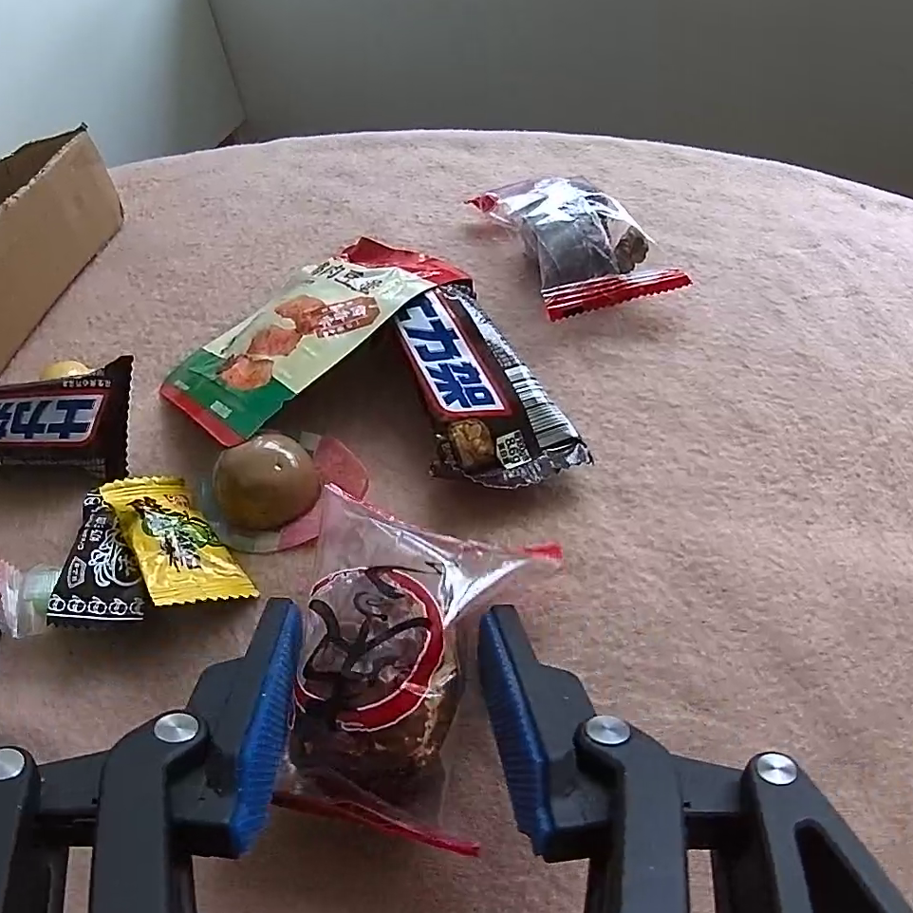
Q: To list the brown egg-like snack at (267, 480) ahead of the red-edged dark packet at (72, 420) when naming things across the image from one edge to the other, which edge, left or right, do you begin at?
Options: left | right
A: right
Q: If the photo were rotated a quarter turn clockwise, would the brown egg-like snack end up nearer the bottom or top?
Options: top | bottom
A: top
